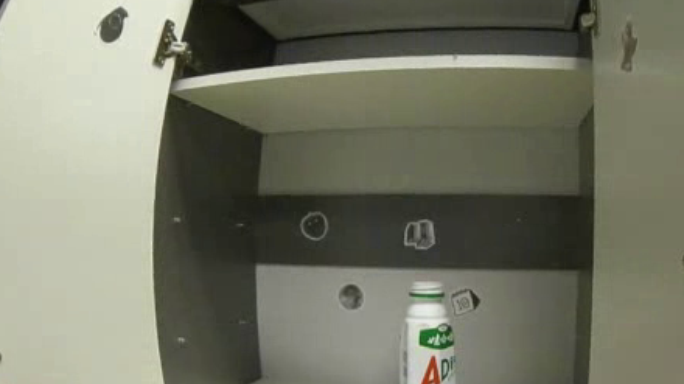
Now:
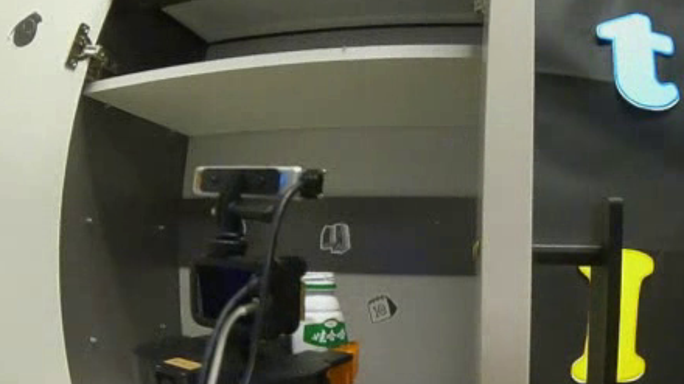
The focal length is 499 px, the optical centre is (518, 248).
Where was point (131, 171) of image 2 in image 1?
[212, 169]
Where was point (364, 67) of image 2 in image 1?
[474, 74]
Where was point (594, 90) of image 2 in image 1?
hidden
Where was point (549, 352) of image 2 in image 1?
hidden
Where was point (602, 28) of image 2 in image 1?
hidden
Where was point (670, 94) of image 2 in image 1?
out of view
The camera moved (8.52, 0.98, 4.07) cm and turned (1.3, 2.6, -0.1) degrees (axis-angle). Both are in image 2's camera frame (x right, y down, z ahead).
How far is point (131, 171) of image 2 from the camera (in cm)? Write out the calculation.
Same point in image 1: (212, 169)
Lens distortion: too large to triangulate
Depth ≈ 50.5 cm
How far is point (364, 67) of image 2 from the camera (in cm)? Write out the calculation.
Same point in image 1: (474, 74)
Lens distortion: too large to triangulate
Depth ≈ 44.5 cm
